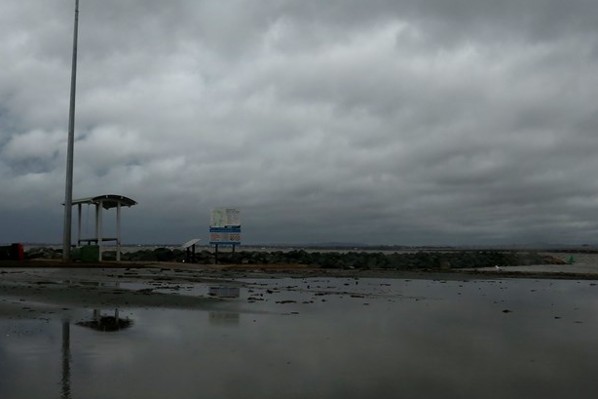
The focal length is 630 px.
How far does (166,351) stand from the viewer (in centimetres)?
904

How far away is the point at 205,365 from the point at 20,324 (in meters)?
4.88

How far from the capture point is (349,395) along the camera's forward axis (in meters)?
6.75

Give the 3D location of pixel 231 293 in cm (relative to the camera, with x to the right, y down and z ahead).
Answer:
(-211, 292, 1923)

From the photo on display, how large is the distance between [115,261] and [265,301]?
792 inches

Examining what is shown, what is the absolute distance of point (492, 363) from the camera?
8.67 m

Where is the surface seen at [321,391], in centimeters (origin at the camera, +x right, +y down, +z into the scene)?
(24, 213, 688)

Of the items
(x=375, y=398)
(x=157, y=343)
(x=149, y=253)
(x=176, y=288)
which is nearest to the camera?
(x=375, y=398)

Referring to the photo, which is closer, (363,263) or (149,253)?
(363,263)

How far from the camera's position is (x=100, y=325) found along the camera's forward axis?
11338 mm

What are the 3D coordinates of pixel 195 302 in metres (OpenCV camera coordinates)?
(-2.67, 2.66, 15.87)

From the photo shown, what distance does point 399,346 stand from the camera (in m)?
9.83

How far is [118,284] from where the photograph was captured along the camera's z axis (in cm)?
2075

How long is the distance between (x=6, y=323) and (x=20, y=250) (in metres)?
23.7

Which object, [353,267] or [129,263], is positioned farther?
[353,267]

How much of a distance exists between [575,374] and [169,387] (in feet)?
16.5

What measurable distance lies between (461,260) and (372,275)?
834 inches

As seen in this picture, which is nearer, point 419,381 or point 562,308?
point 419,381

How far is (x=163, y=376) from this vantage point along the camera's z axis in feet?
24.4

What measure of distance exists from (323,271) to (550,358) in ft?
84.7

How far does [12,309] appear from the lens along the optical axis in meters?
13.1

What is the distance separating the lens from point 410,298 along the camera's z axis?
61.3ft

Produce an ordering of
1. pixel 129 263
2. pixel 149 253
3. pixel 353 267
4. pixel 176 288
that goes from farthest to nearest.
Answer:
pixel 149 253
pixel 353 267
pixel 129 263
pixel 176 288
